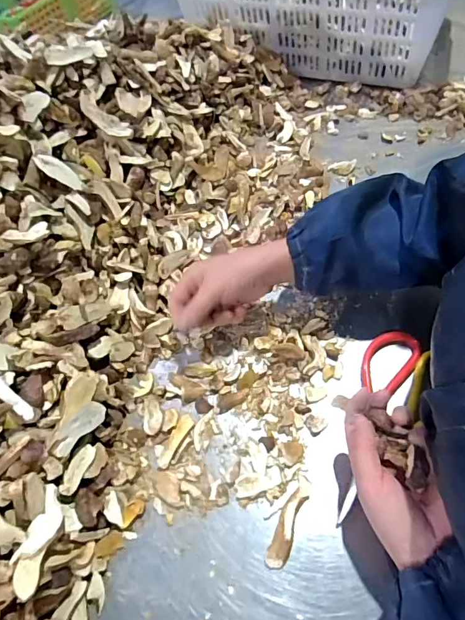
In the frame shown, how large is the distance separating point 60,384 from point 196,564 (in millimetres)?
198

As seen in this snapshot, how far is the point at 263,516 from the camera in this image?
0.41 meters

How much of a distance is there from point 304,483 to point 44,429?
239 mm

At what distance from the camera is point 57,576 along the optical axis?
382 millimetres

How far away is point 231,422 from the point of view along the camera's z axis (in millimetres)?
456

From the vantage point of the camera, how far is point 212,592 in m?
0.39

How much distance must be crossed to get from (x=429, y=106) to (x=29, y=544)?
2.639ft

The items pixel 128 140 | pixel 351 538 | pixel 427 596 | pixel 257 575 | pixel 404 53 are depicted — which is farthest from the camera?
pixel 404 53

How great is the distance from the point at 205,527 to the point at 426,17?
75.2 cm

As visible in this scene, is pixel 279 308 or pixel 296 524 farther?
pixel 279 308

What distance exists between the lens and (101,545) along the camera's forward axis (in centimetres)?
40.9

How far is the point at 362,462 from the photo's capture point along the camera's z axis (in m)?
0.35

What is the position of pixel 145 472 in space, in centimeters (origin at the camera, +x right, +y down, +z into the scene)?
(-8.1, 15.3, 44.2)

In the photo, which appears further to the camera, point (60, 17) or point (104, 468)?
point (60, 17)

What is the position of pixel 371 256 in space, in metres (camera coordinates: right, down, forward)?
(0.143, -0.056, 0.423)

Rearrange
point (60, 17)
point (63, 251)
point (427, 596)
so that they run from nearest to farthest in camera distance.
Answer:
point (427, 596), point (63, 251), point (60, 17)

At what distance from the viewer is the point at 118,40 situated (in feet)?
2.00

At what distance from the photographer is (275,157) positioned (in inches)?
25.56

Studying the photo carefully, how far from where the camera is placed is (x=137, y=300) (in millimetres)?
515

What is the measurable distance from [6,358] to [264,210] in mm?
351

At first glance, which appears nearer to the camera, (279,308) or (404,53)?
(279,308)

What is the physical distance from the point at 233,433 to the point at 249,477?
0.05m

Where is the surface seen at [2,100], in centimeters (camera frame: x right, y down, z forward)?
(-26.4, -24.4, 49.0)
